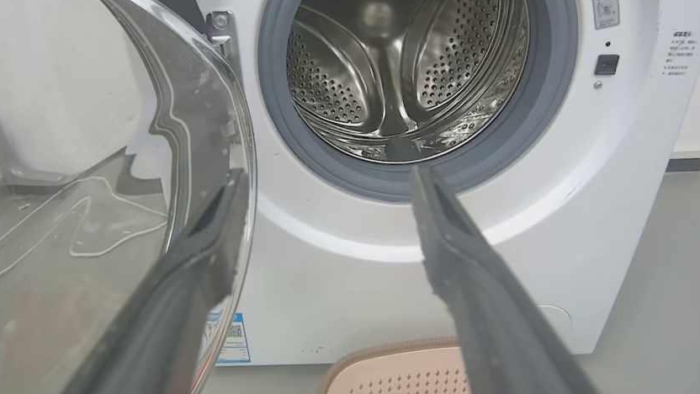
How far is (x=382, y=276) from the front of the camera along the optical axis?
0.578 metres

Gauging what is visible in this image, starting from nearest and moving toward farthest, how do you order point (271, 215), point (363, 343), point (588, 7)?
point (588, 7) → point (271, 215) → point (363, 343)

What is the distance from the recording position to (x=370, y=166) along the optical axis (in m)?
0.542

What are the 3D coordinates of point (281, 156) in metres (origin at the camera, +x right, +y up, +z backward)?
(-0.083, 0.049, -0.495)

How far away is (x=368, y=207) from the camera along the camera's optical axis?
53.8 centimetres

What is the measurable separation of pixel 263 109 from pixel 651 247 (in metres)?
0.926

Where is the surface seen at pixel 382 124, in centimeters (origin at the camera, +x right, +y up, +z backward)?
(7.0, 15.8, -89.3)

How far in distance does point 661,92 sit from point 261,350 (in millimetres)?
631

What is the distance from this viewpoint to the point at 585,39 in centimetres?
43.3

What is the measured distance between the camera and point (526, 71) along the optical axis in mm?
476

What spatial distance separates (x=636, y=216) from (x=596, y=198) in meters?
0.069

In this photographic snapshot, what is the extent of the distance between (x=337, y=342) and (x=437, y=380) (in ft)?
0.504

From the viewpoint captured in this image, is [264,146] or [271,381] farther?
[271,381]

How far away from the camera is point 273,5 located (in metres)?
0.402

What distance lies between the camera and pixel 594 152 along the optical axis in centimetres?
50.1

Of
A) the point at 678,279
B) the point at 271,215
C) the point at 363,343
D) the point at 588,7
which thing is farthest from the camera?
the point at 678,279

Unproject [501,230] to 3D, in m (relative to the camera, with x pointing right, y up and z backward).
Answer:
(0.197, -0.043, -0.554)

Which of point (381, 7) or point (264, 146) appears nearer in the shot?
point (264, 146)

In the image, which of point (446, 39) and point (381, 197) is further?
point (446, 39)

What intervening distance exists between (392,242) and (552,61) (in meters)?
0.293

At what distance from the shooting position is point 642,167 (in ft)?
1.640

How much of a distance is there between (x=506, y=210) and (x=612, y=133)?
0.154 meters

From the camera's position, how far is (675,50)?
16.56 inches
